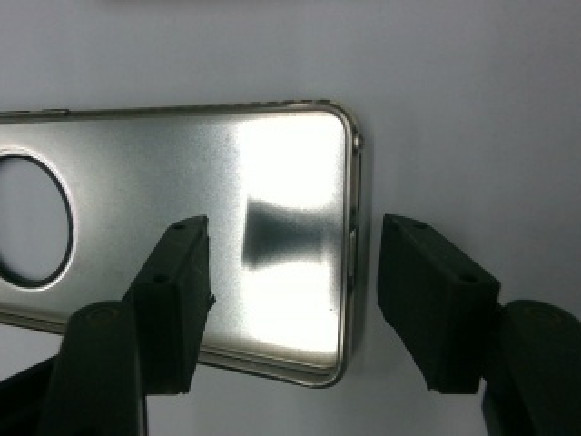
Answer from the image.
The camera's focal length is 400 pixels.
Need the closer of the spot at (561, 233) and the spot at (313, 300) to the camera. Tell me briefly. Going with the spot at (561, 233).
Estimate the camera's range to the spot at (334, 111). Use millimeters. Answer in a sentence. I'd say 112 mm.
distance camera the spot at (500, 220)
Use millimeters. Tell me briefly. About 104 mm.
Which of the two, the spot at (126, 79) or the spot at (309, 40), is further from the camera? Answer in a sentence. I think the spot at (126, 79).
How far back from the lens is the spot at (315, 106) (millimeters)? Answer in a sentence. It's roughly 113 mm from the lens.
